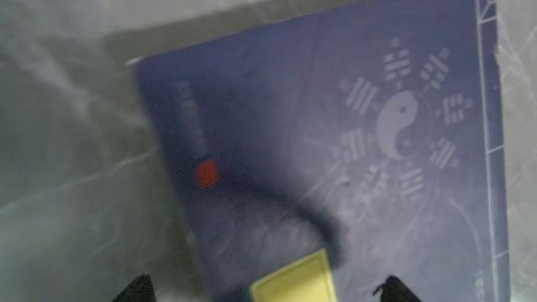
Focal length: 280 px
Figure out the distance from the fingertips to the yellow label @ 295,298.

1.2 centimeters from the fingertips.

